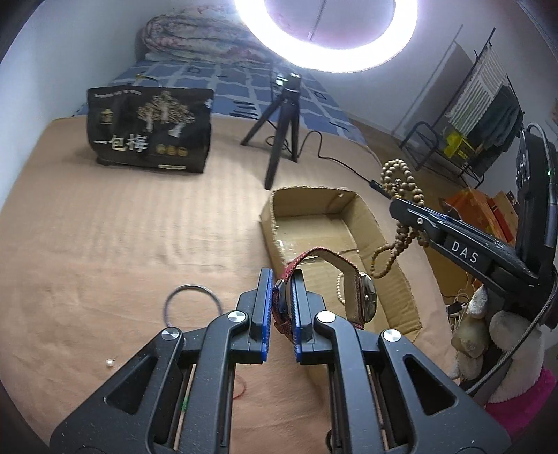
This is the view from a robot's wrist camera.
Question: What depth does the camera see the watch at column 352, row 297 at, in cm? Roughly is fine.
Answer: The camera is 12 cm from the watch at column 352, row 297.

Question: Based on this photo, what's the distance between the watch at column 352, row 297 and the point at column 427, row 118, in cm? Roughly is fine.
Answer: 243 cm or so.

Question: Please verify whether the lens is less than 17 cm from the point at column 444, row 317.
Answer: No.

